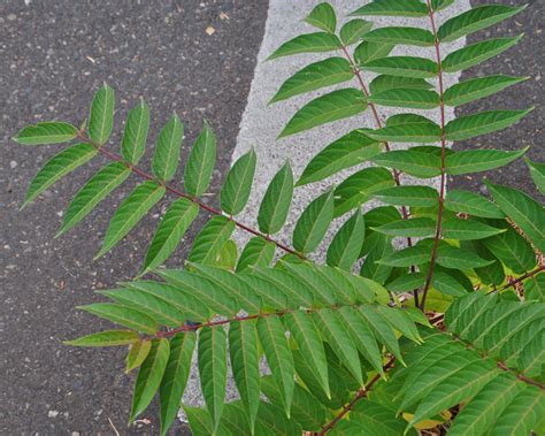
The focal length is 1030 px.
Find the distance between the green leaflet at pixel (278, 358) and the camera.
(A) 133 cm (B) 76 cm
B

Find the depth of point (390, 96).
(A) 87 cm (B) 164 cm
A

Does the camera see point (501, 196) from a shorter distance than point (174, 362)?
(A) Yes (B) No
B

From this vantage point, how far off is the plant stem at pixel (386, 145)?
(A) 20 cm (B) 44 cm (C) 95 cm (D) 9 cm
C

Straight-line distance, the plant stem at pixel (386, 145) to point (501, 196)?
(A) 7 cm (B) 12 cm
B

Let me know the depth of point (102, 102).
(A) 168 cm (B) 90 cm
B

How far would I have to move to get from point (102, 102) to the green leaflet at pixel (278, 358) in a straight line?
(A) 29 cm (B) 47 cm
A

